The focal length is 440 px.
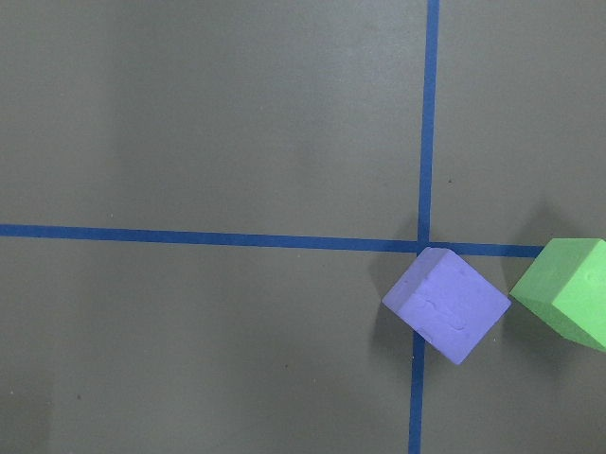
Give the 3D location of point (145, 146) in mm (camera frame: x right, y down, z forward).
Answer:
(-132, -67, 366)

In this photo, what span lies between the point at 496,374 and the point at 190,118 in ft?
1.100

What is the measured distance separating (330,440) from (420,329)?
0.134 meters

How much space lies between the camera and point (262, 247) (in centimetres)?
36.6

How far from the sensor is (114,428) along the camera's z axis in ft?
1.187

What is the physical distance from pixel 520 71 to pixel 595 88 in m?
0.066

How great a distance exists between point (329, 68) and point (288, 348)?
0.782 ft

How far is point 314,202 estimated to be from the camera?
367 mm

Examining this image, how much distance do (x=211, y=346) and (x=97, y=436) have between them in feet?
0.395

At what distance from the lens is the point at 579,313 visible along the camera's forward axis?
1.011 ft

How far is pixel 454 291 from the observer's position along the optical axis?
0.309 m

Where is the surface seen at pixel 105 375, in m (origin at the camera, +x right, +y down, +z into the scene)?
(-0.164, 0.125, 0.363)

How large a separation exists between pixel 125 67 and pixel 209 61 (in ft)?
0.233

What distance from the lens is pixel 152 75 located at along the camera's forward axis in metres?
0.367

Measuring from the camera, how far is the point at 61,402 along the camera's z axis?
362mm

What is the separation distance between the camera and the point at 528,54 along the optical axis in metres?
0.372

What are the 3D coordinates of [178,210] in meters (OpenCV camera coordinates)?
(-0.104, -0.013, 0.366)

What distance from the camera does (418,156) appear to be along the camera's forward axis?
1.212 ft
